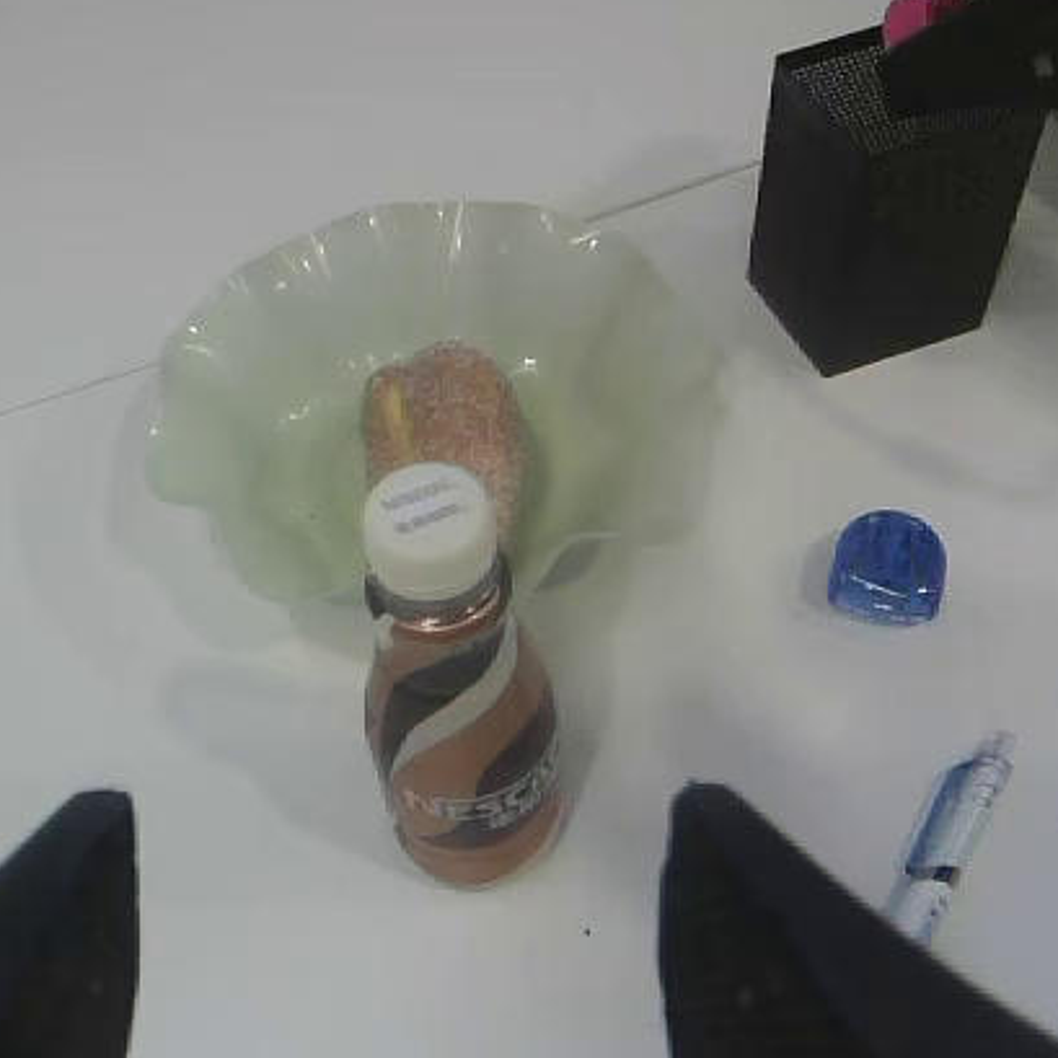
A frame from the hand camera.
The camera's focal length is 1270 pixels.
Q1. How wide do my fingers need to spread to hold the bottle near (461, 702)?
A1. 4.6 cm

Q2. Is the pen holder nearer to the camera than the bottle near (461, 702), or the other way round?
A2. The bottle

